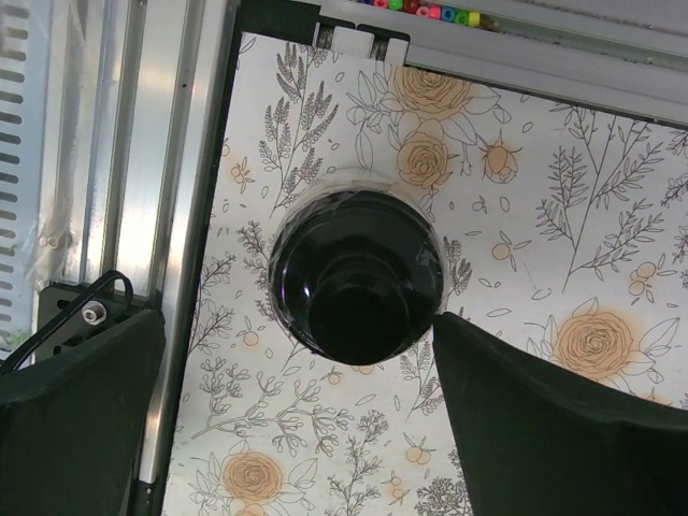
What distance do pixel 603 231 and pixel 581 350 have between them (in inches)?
2.67

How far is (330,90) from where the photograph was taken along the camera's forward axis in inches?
9.30

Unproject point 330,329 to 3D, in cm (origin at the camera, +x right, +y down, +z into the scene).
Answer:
(-0.4, 1.8, 11.8)

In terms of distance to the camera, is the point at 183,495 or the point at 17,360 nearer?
the point at 17,360

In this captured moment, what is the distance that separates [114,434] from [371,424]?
7.76 inches

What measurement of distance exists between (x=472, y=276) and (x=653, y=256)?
9.3 centimetres

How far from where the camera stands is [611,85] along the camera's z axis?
10.24 inches

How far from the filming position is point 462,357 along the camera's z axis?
12.3cm

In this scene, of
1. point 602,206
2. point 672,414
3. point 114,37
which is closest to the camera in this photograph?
point 672,414

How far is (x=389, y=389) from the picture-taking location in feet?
0.903

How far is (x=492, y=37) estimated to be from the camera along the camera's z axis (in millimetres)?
274

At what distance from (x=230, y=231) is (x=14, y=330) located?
0.151 m

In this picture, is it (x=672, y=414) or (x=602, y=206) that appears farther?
(x=602, y=206)

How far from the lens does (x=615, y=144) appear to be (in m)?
0.243

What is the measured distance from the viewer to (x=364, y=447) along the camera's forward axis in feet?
0.934

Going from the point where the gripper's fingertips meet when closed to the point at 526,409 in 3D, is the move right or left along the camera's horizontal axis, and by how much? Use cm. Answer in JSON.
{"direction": "right", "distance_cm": 4.9}

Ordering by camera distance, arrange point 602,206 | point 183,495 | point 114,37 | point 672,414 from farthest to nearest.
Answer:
1. point 183,495
2. point 602,206
3. point 114,37
4. point 672,414

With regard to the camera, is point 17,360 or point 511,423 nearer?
point 511,423

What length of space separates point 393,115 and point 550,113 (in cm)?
7.8

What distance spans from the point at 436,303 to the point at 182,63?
18.2 cm

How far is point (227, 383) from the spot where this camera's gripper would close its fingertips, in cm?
14.9

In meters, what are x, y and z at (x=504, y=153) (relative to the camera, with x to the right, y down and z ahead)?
(0.081, -0.054, 0.244)

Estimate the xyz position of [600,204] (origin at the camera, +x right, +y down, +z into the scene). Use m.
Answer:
(0.132, -0.028, 0.250)

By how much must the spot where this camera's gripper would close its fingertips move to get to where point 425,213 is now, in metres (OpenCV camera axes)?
(0.057, -0.045, 0.102)

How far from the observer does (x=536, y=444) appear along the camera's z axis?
0.086 m

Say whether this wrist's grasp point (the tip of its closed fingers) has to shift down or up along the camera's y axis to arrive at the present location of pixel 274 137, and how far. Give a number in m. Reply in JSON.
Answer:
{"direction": "up", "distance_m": 0.085}

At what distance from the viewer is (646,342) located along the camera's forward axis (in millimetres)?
267
